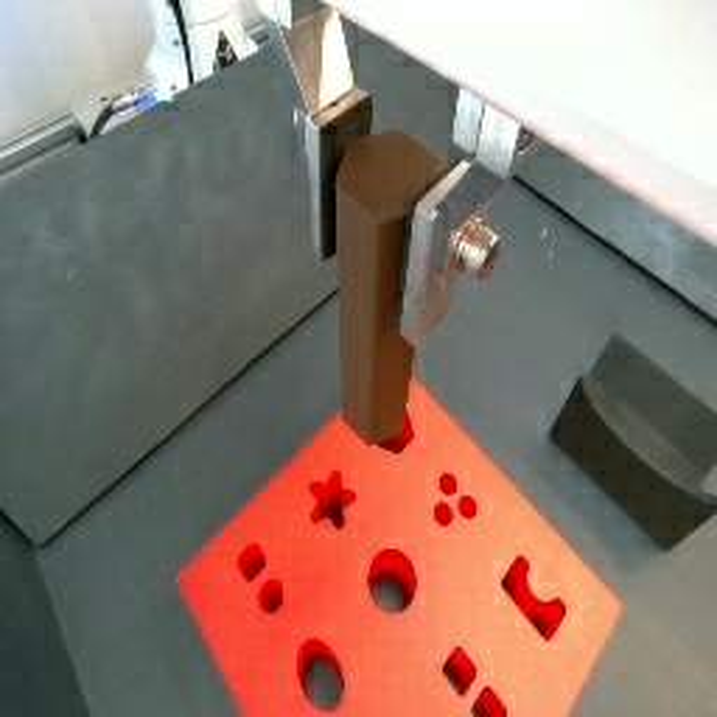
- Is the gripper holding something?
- Yes, the gripper is holding an object between its jaws.
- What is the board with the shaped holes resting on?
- The board is resting on a grey surface.
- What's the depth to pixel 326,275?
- 0.505m
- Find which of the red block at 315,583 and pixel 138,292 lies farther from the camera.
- pixel 138,292
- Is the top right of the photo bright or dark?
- The top right is very bright, with a nearly washed-out white area.
